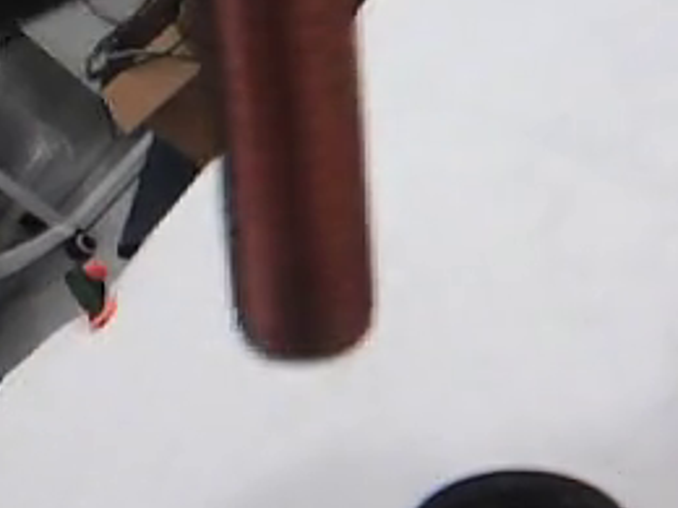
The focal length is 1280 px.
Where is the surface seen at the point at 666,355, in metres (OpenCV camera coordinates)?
(0.097, 0.030, 0.371)

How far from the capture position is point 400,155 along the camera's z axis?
0.56 meters

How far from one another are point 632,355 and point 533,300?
56 millimetres

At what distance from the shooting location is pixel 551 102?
502mm

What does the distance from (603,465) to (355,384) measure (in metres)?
0.13

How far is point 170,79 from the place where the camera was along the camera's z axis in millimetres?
2281

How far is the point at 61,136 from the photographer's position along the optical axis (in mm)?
2814

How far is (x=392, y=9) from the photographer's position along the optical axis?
0.66 metres

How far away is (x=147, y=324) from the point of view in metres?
0.62

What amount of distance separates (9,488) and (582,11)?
0.33 metres

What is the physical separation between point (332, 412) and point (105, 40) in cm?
214.0

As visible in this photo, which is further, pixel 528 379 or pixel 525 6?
pixel 525 6

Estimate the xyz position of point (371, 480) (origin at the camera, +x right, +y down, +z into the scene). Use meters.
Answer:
(0.011, 0.076, 0.431)

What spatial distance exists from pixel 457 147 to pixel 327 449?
143 millimetres

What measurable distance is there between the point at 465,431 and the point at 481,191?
0.12 m

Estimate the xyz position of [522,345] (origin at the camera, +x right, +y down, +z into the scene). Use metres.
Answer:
(0.061, 0.030, 0.419)

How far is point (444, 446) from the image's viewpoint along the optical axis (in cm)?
41.6

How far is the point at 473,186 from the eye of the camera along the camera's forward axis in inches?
19.76

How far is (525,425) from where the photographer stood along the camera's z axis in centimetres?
39.5

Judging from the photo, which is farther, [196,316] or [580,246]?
[196,316]
